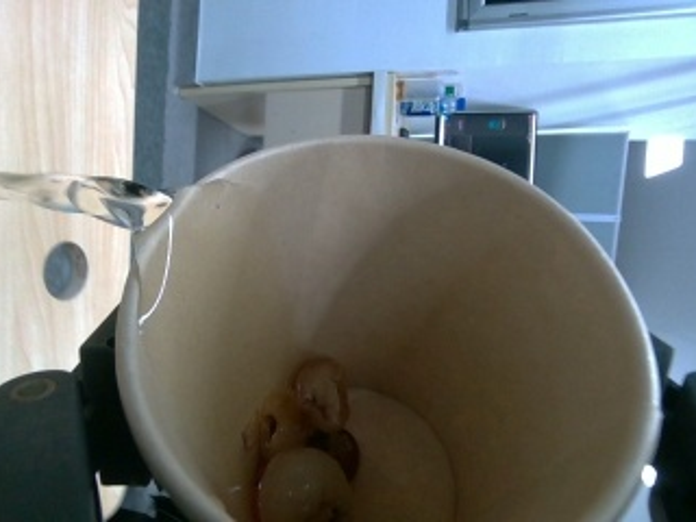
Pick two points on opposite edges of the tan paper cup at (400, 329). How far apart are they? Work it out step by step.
True size: about 7.8 cm
Opposite edges: (118, 329), (644, 329)
Size in the image = 644 - 118 = 526 px
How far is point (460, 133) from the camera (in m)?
1.772
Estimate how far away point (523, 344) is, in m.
0.093
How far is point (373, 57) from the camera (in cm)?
142.0
